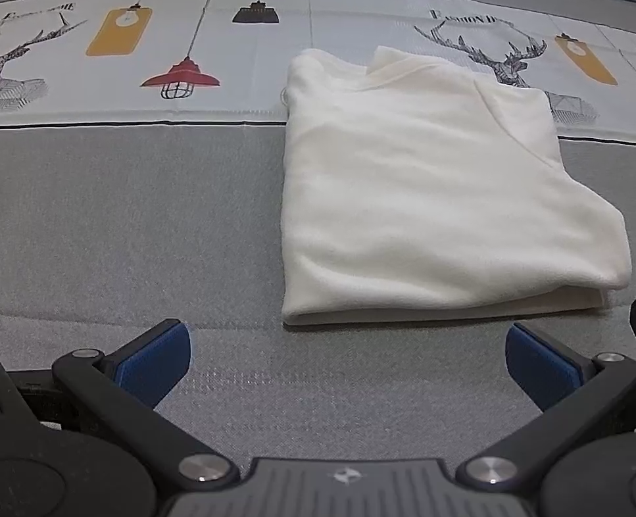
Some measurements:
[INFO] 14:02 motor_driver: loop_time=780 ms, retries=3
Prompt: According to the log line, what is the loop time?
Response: 780 ms

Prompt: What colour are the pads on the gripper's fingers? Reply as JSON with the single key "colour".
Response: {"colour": "blue"}

Prompt: Where along the depth axis is the spot at pixel (479, 176), counting from the camera, in m?
Response: Around 0.346 meters

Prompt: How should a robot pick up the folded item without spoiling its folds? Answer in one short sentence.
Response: Grip all the layers together gently and lift slowly, keeping it level.

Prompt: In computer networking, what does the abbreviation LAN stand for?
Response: Local area network

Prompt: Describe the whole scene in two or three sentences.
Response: A folded white garment lies on a grey fabric surface, with a dark gripper reaching in from the bottom of the view. Behind it is a pale printed cloth decorated with deer, hanging lamps and yellow tags.

